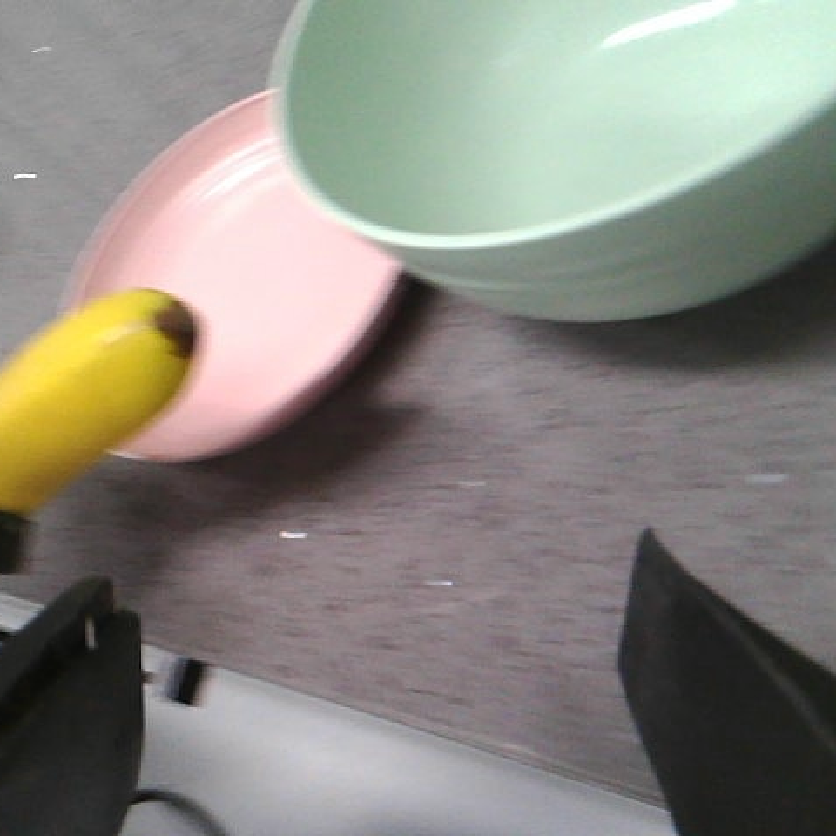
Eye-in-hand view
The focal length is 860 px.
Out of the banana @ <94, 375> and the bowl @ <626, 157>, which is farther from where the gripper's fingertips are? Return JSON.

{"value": "bowl"}

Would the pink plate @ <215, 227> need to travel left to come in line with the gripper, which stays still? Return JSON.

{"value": false}

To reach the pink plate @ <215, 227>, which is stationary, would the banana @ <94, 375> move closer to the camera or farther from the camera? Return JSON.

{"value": "farther"}

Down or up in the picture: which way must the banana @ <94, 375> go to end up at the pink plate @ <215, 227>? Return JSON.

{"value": "up"}

